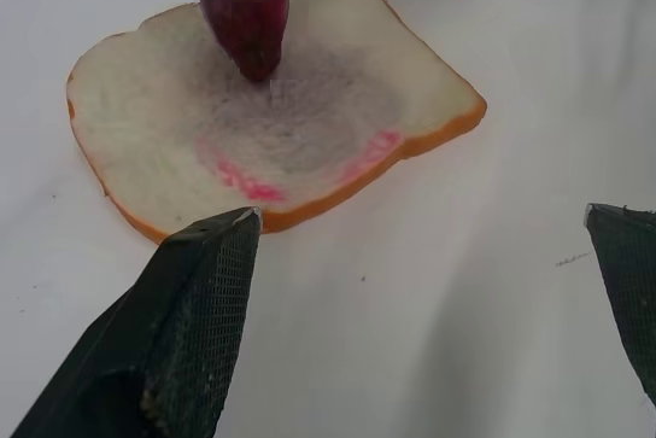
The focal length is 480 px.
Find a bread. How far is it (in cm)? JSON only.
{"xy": [186, 142], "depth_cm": 15.6}
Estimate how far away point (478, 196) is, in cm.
17.6
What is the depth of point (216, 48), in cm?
17.8
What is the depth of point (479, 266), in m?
0.161
